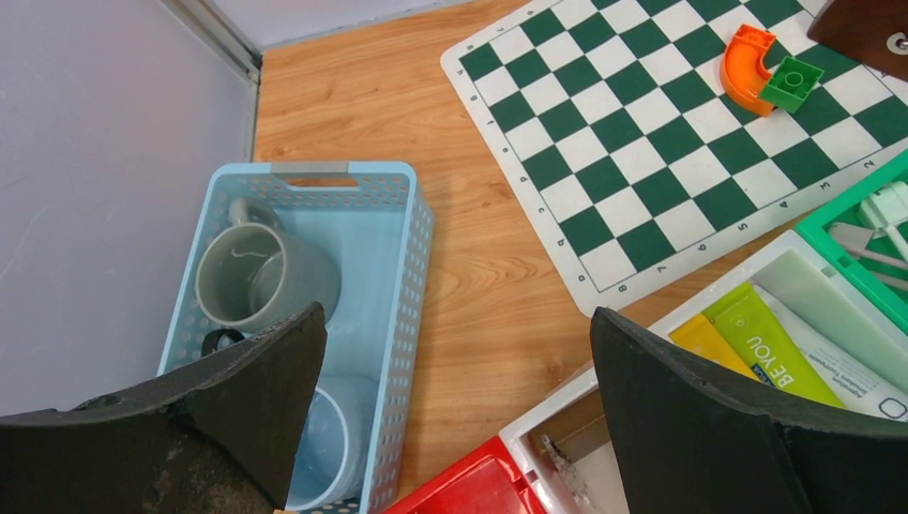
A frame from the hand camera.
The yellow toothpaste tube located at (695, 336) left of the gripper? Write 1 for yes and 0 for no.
0

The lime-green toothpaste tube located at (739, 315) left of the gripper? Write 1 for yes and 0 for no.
0

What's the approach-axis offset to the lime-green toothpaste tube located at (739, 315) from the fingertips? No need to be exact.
Approximately 11 centimeters.

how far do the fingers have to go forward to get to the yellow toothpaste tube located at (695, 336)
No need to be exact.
Approximately 10 centimeters.

